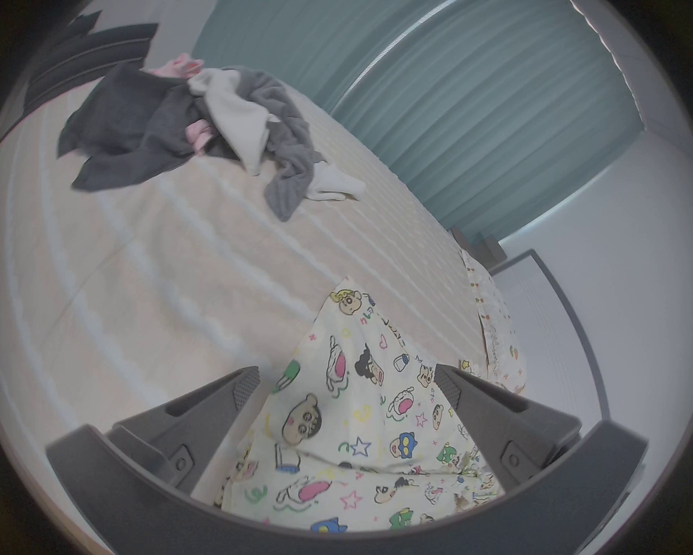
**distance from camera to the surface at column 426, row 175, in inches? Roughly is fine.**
About 46 inches.

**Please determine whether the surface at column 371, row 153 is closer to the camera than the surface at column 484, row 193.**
yes

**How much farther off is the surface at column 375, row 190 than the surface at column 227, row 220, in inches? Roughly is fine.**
Around 16 inches deeper.

